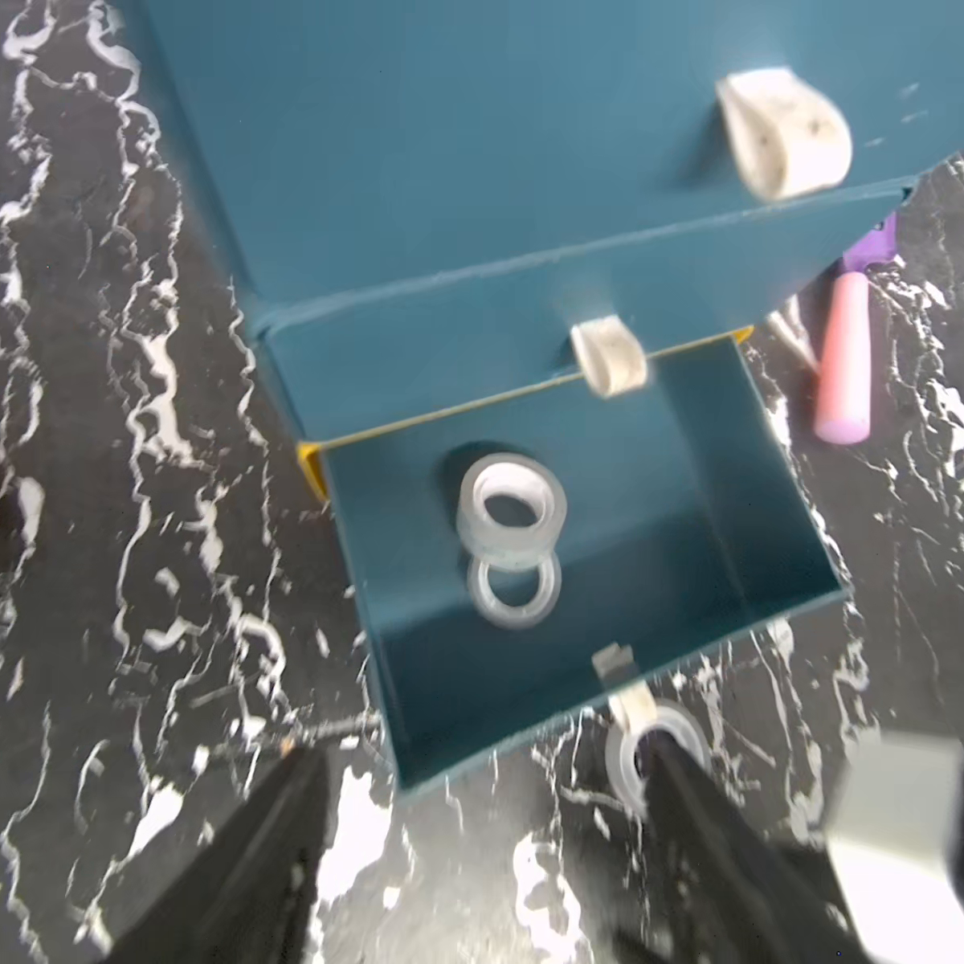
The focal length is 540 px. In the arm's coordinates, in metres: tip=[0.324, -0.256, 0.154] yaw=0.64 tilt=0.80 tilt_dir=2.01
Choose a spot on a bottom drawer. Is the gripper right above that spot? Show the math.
Bottom drawer: pixel (671, 535)
Spot straight below the gripper: (423, 707)
Error right in the image: about 0.119 m
Error up in the image: about 0.073 m
Image right, in the arm's axes = (cos(yaw), sin(yaw)) = (cos(0.64), sin(0.64)) = (0.802, 0.597)
Image up, in the arm's axes = (-sin(yaw), cos(yaw)) = (-0.597, 0.802)
Move = error right * image right + error up * image up = 0.119 * (0.802, 0.597) + 0.073 * (-0.597, 0.802) = (0.052, 0.130) m
Goal = tip + move = (0.324, -0.256) + (0.052, 0.130) = (0.376, -0.126) m
Length of the move = sqrt(0.052^2 + 0.130^2) = 0.140 m
Lined up (within 0.02 m)? 0.140 >= 0.02, so no
